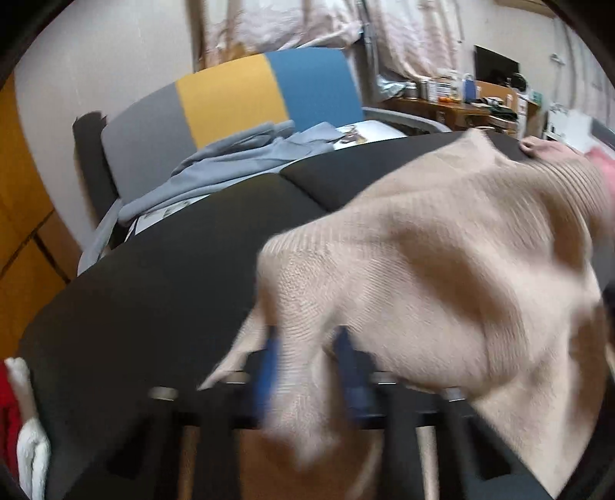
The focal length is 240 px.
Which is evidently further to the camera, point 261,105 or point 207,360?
point 261,105

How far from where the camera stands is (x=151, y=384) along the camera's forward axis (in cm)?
15.6

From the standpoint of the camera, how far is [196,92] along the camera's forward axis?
65.5 cm

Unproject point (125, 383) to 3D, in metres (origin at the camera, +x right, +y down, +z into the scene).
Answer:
(-0.175, 0.109, 0.158)

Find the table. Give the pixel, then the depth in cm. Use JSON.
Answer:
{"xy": [153, 277], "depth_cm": 27.0}

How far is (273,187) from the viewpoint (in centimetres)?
38.2

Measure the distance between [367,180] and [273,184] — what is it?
0.160m

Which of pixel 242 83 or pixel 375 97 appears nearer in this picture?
pixel 242 83

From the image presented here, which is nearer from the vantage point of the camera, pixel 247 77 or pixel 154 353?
pixel 154 353

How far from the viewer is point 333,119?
88.7 centimetres

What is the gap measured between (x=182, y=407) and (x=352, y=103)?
1191 millimetres

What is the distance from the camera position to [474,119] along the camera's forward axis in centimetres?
99.5

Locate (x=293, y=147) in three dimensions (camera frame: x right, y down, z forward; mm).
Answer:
(-48, -419, 732)

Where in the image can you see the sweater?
(442, 246)

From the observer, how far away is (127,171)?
68.4 centimetres

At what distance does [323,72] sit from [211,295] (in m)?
1.071

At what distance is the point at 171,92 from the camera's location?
618 mm

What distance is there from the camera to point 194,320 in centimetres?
20.7

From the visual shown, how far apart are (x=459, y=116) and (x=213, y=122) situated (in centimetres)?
119.6
